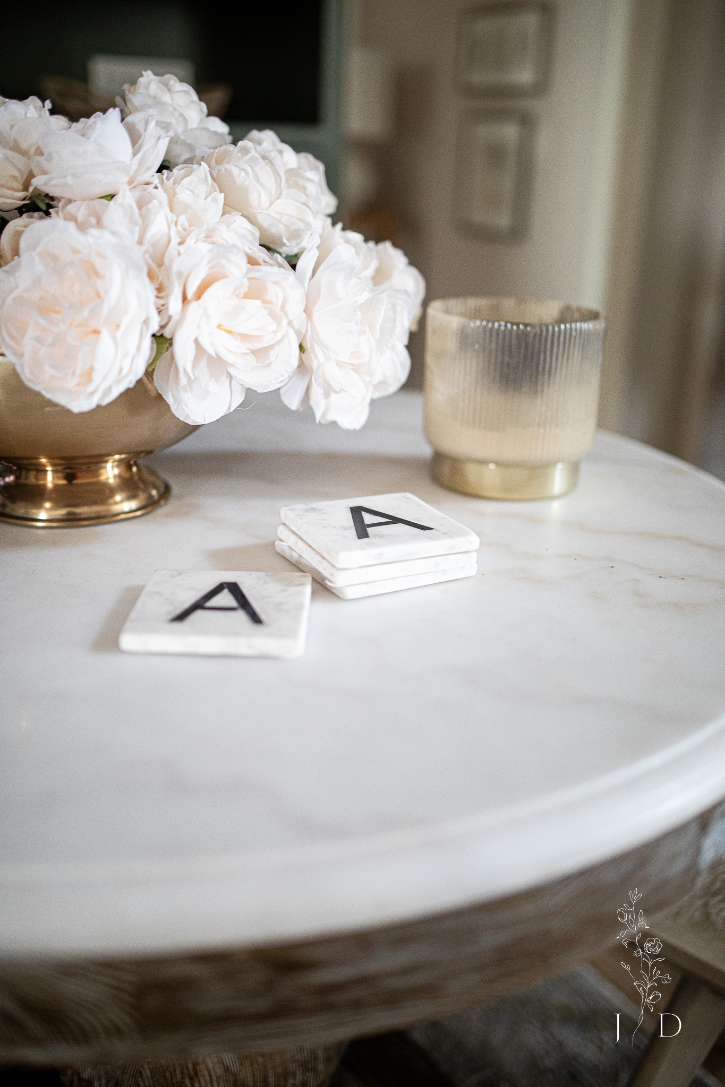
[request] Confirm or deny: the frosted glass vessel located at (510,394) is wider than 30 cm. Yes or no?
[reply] no
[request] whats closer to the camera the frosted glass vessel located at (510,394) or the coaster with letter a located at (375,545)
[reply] That's the coaster with letter a.
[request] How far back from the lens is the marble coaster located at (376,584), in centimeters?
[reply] Maybe 68.1 cm.
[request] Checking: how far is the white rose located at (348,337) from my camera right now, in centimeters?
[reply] Somewhere near 71.7 cm.
